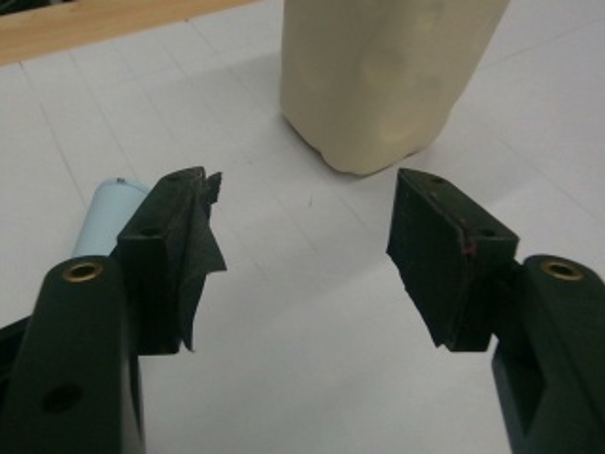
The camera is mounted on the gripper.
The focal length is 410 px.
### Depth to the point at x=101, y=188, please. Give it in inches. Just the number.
7.1

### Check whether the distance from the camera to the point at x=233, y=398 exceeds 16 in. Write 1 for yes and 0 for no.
0

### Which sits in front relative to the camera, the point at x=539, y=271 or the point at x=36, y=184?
point at x=539, y=271

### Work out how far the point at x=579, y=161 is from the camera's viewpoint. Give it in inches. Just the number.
10.5

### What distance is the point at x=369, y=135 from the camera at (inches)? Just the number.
8.0

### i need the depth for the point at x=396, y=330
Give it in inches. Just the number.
7.5

